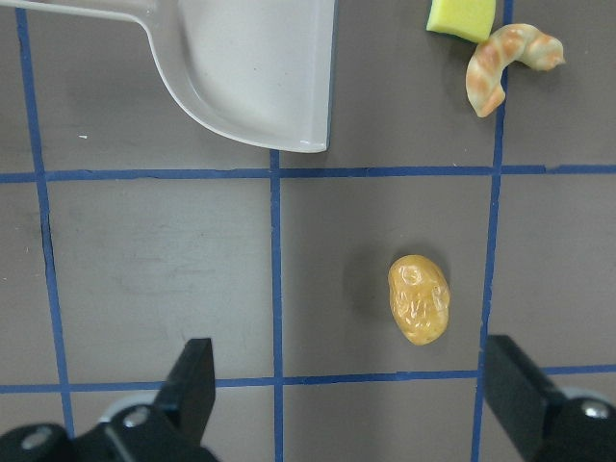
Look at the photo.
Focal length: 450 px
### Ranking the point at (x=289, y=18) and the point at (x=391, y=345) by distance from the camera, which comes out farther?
The point at (x=391, y=345).

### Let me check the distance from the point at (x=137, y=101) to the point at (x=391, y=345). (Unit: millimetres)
Approximately 382 mm.

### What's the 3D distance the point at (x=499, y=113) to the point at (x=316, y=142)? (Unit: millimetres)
Approximately 197 mm.

